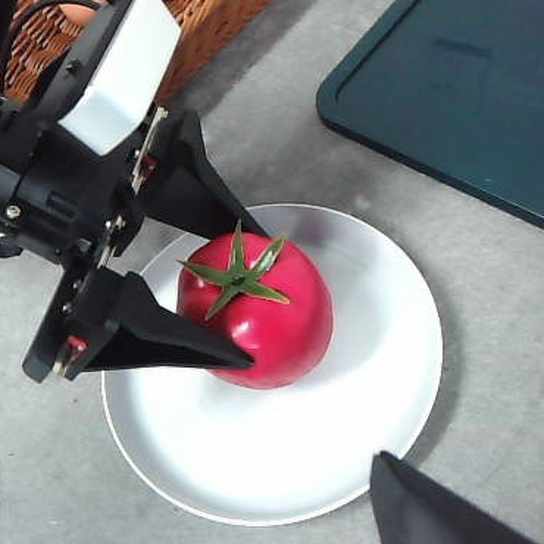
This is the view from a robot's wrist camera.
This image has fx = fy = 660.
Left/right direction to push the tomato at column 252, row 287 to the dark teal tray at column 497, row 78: right.
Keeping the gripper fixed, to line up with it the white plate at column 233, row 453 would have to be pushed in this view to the left.
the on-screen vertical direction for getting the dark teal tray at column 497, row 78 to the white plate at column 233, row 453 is down
